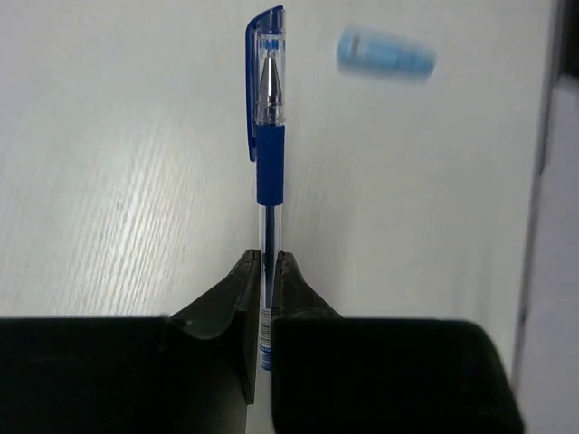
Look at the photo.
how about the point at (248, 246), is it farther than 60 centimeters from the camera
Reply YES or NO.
NO
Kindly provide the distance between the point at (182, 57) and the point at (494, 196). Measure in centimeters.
28.9 centimeters
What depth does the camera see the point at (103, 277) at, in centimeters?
24.1 centimeters
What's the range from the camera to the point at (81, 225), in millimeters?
241 millimeters
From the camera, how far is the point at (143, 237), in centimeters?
24.9 centimeters
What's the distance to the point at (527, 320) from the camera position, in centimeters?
31.4 centimeters
